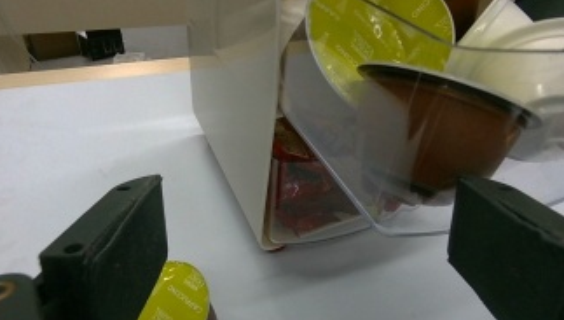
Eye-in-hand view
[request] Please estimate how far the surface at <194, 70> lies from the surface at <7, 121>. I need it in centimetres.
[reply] around 18.6 cm
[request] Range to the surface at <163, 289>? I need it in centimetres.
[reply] around 16.4 cm
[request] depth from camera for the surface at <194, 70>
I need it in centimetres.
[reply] around 28.2 cm
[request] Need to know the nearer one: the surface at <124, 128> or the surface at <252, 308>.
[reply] the surface at <252, 308>
